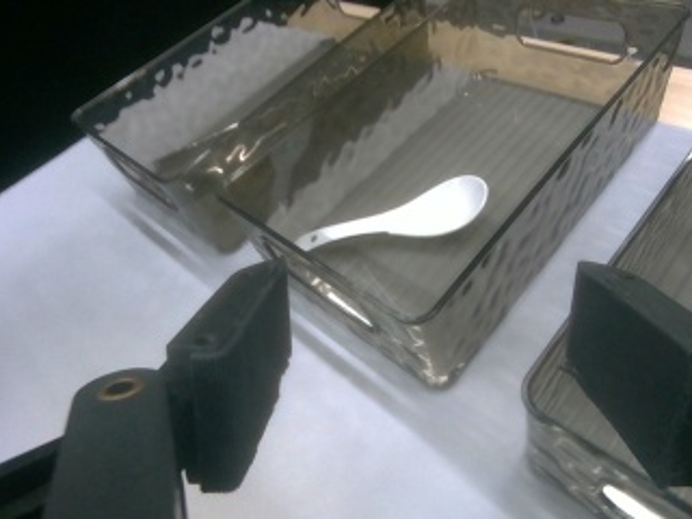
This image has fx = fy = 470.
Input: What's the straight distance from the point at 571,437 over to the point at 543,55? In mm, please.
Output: around 308 mm
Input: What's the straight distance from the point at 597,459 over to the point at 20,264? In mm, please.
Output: around 441 mm
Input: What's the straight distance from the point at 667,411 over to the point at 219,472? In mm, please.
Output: around 67 mm
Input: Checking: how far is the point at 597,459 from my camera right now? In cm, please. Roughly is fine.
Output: around 14 cm
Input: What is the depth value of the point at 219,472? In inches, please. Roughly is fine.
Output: around 3 in
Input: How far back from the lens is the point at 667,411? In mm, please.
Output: around 66 mm
